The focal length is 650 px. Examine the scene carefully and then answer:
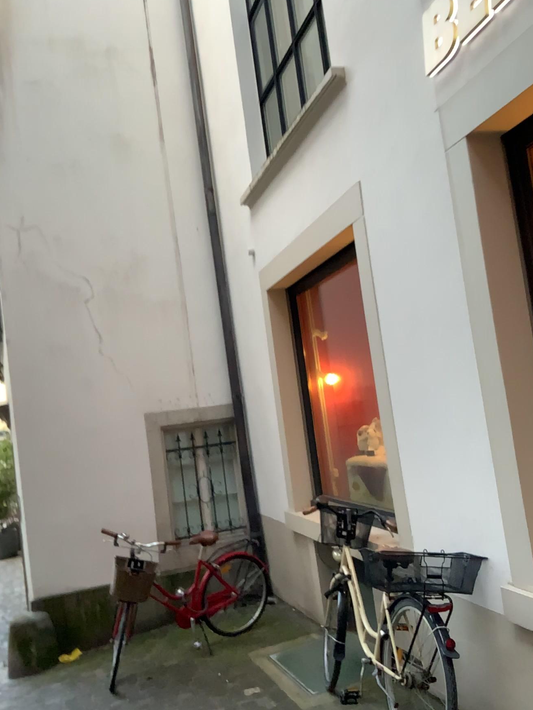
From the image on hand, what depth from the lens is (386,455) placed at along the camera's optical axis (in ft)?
12.3

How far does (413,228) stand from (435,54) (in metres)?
0.79

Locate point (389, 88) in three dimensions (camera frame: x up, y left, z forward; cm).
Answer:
(137, -63, 337)

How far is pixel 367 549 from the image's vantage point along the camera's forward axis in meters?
3.39

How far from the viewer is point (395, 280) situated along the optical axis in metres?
3.53

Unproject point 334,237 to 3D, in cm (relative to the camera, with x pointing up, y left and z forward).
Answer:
(75, -43, 421)

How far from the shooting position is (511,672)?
9.41 ft

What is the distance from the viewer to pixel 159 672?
4829 mm

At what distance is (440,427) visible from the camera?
10.6 ft

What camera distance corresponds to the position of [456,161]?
2.85 m

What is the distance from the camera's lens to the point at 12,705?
4.58 m

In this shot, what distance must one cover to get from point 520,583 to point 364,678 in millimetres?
1470

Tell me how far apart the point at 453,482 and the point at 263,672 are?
220 centimetres

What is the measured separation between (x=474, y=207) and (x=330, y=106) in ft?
5.44

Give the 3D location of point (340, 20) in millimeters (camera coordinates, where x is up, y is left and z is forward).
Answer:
(1928, -424, 3782)

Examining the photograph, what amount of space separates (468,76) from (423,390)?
1486mm

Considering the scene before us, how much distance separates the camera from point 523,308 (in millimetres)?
2797

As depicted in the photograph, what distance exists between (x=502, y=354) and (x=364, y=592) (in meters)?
1.54
